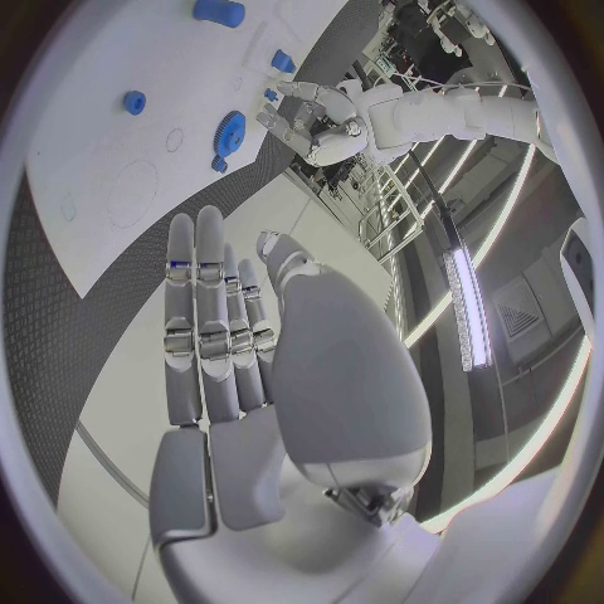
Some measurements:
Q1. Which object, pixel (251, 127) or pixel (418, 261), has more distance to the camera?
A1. Pixel (418, 261).

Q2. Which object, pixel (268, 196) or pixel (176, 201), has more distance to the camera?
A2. Pixel (268, 196).

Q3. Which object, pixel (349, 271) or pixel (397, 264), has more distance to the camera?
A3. Pixel (397, 264).

